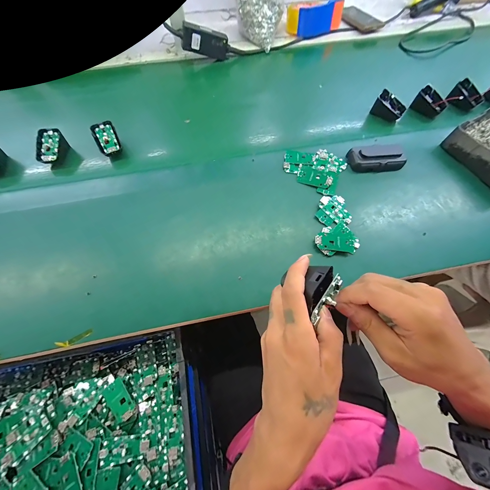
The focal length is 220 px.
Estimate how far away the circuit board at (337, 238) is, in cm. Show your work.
Edge pixels: (315, 240), (358, 240)
True size: about 7.2 cm
Apparent size = 358 - 315 = 43 px
Distance from the camera = focal length * true size / apparent size = 220 * 7.2 / 43 = 36.8 cm
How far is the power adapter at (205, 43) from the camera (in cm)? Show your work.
Edge pixels: (182, 34), (228, 49)
True size: about 12.5 cm
Apparent size = sqrt((228 - 182)^2 + (49 - 34)^2) = 48 px
Distance from the camera = focal length * true size / apparent size = 220 * 12.5 / 48 = 57.3 cm
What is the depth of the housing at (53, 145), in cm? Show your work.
Edge pixels: (52, 128), (52, 167)
True size: about 7.8 cm
Apparent size = 167 - 128 = 39 px
Distance from the camera = focal length * true size / apparent size = 220 * 7.8 / 39 = 44.0 cm
